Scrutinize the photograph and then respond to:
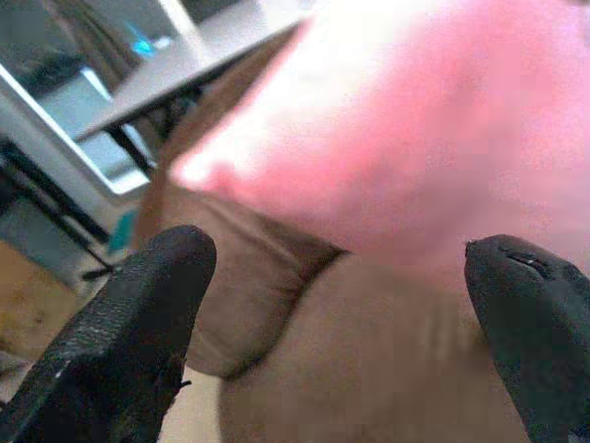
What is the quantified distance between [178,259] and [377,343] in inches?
20.48

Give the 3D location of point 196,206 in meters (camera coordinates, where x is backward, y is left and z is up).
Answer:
(-0.618, 0.150, 0.024)

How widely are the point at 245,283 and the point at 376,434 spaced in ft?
0.929

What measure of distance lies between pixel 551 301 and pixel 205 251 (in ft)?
0.235

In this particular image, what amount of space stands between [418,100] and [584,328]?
0.132m

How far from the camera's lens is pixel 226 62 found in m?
0.788

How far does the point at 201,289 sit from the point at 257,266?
56.4cm

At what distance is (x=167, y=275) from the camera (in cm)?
7.5

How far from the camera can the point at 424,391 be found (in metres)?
0.479

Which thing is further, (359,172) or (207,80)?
(207,80)

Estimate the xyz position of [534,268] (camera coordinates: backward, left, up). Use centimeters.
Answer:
(-7.6, -4.5, -0.9)

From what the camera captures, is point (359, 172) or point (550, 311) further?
point (359, 172)

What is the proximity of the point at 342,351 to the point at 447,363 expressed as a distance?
0.149 metres

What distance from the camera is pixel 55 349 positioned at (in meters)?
0.059

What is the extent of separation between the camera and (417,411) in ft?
1.531

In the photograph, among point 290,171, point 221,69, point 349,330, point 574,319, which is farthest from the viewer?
point 221,69

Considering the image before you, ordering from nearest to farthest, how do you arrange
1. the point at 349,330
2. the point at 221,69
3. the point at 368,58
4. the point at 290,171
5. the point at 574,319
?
1. the point at 574,319
2. the point at 368,58
3. the point at 290,171
4. the point at 349,330
5. the point at 221,69

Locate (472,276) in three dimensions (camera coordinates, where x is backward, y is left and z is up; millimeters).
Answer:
(-97, -43, -13)

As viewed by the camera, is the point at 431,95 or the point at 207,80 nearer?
the point at 431,95

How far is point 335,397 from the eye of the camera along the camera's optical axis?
20.87 inches

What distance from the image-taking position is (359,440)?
47.8cm

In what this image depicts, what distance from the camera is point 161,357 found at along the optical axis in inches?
2.87

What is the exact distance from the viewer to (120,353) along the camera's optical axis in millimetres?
61
